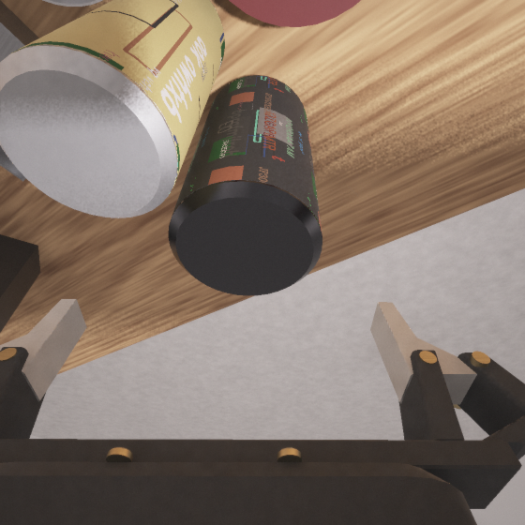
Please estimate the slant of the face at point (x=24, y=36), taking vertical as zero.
0 deg.
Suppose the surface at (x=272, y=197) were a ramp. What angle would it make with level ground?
44 deg.
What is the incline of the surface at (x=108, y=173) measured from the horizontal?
0 deg.
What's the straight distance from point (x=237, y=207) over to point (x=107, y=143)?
4.7 centimetres.
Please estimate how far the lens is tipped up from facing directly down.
47 deg.
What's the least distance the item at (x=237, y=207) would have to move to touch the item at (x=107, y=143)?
0.8 centimetres.
